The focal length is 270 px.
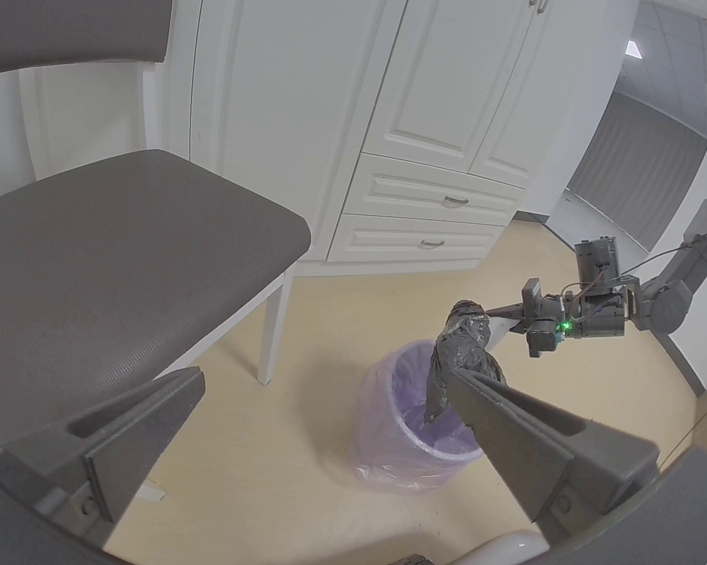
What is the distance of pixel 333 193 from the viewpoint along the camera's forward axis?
0.680 m

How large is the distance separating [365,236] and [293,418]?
21.69 inches

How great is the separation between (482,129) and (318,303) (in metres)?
0.733

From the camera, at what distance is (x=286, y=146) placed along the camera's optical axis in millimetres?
543

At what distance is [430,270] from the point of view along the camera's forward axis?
112.0 centimetres

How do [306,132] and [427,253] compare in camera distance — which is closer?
[306,132]

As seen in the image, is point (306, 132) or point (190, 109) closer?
point (190, 109)

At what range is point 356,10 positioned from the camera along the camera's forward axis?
0.368m

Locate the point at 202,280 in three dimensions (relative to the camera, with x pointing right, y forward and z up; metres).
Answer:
(-0.131, 0.214, -0.002)

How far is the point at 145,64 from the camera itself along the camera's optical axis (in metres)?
0.275

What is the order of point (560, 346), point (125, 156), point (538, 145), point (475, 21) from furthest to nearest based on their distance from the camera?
1. point (560, 346)
2. point (538, 145)
3. point (475, 21)
4. point (125, 156)

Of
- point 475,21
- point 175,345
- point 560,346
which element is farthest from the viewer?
point 560,346

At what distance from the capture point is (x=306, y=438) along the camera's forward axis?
542 millimetres

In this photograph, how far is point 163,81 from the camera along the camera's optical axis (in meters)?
0.341

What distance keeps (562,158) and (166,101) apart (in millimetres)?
2604

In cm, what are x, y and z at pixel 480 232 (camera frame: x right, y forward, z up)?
(52.7, 105.4, 19.5)

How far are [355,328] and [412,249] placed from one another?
1.206 ft

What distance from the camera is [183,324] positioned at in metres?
0.185

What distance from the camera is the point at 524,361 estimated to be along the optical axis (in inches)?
35.79

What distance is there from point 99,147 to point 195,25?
0.319 m

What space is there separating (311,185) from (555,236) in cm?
259.1

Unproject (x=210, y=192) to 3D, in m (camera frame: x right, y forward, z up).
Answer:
(-0.187, 0.309, 0.115)

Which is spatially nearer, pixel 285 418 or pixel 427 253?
pixel 285 418
